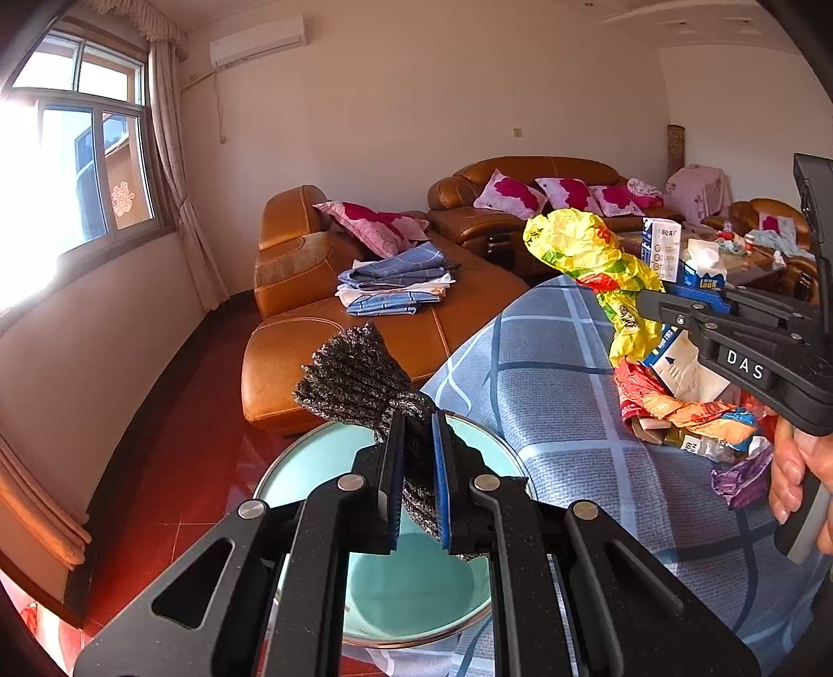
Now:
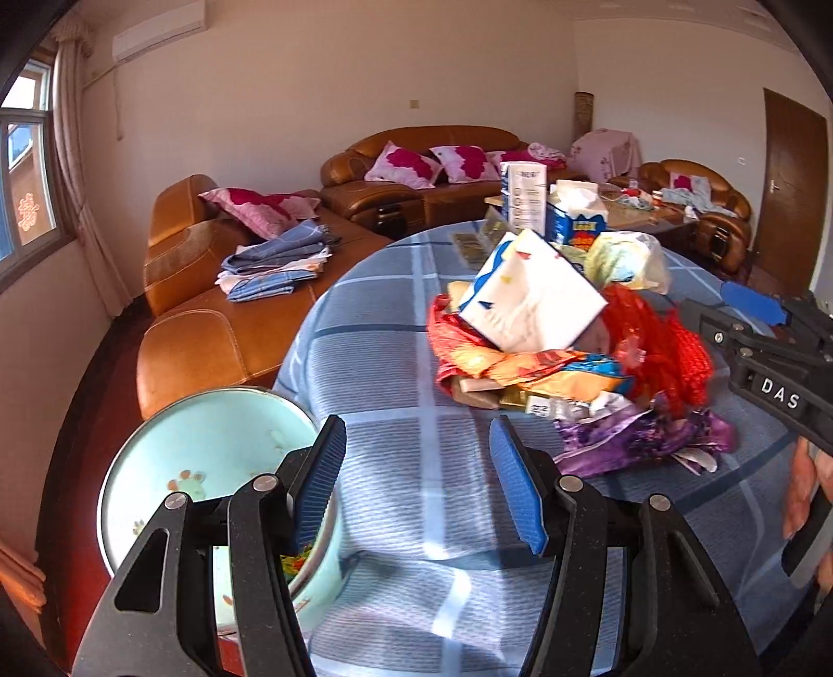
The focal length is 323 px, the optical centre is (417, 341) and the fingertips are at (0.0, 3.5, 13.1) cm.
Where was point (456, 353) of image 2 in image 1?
[647, 398]
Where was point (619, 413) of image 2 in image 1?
[764, 453]
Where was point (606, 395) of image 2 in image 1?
[759, 440]
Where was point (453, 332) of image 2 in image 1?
[642, 380]
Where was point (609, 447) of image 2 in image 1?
[760, 479]
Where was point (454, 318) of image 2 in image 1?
[641, 369]
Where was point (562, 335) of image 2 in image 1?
[715, 389]
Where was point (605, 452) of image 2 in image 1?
[758, 483]
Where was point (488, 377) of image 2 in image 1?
[667, 419]
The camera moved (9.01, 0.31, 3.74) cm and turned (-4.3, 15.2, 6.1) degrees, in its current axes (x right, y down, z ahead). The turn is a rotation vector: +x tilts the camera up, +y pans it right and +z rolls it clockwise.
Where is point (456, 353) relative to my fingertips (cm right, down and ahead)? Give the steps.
In image 1: (647, 398)
Lens distortion: too large to triangulate
Depth by eye ≈ 18.9 cm
Right of the camera = (x - centre x) · depth / focal length = (456 - 417) · 18.9 / 323 = 2.3 cm
Down from the camera = (y - centre y) · depth / focal length = (353 - 341) · 18.9 / 323 = 0.7 cm
Offset = (right, down, depth) - fingertips = (2.3, 0.7, 18.9) - (0.0, 3.5, 13.1) = (2.3, -2.8, 5.8) cm
Between the fingers? no
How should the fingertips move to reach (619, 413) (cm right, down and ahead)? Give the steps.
In image 1: (764, 453)
Lens distortion: too large to triangulate
Depth by eye ≈ 13.5 cm
Right of the camera ≈ 10.1 cm
Down from the camera ≈ 3.6 cm
Offset = (right, down, depth) - fingertips = (10.1, 3.6, 13.5) - (0.0, 3.5, 13.1) = (10.1, 0.1, 0.4) cm
Between the fingers? no
